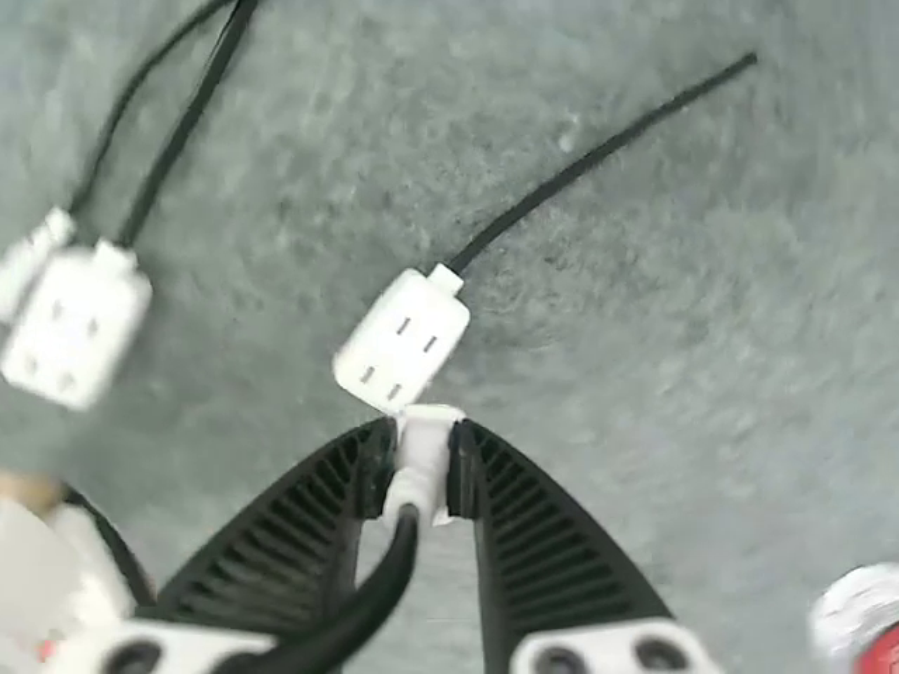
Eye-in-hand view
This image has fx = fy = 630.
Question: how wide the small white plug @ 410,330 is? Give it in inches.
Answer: 1.3

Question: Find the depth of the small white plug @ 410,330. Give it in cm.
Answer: 22.6

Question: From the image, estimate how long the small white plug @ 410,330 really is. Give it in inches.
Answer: 2.2

